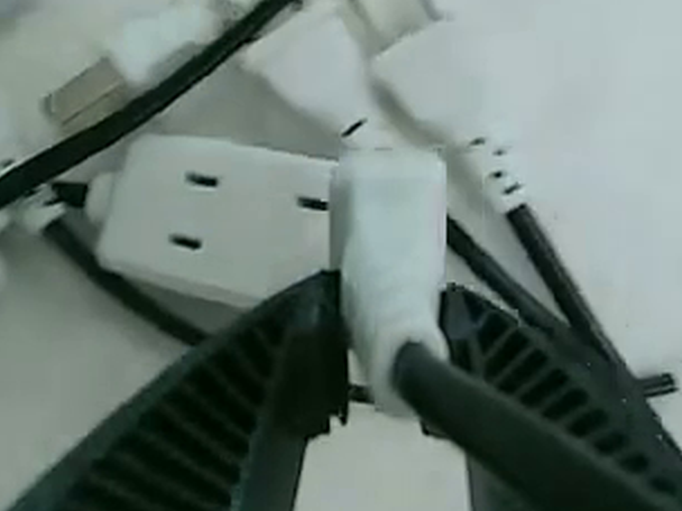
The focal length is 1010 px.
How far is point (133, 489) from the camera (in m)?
0.092
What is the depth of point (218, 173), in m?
0.182
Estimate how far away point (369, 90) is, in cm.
19.6
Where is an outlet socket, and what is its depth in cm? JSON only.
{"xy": [214, 220], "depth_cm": 18.1}
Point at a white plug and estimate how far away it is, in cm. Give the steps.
Pixel: (391, 234)
Edge pixels: (342, 282), (445, 282)
Span in the image = 445 - 342 = 103 px
True span ≈ 1.3 cm
Depth = focal length × true span / span in the image = 1010 × 1.3 / 103 = 12.7 cm
